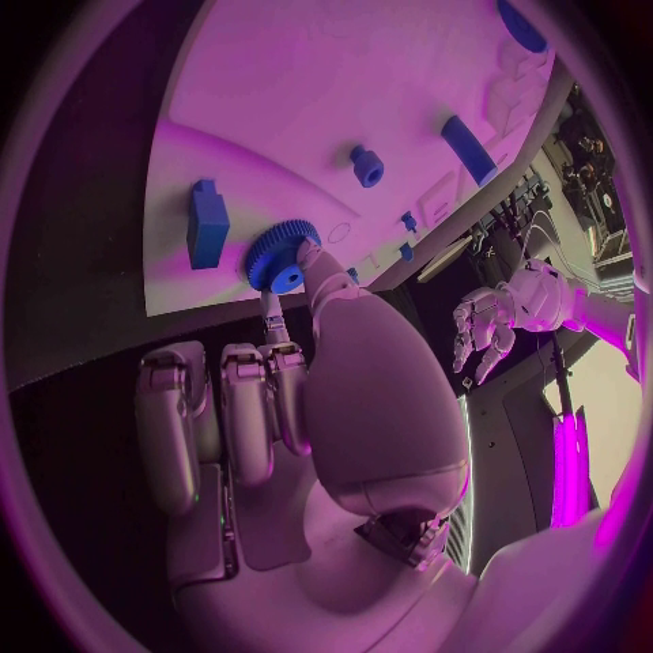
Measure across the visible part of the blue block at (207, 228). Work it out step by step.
Real size ~ 3.2 cm
Opposite edges: (206, 269), (210, 179)
Apparent size = sqrt((210 - 206)**2 + (269 - 179)**2) = 90 px
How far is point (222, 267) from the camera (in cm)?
11.5
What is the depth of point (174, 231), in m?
0.071
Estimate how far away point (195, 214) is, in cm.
5.7
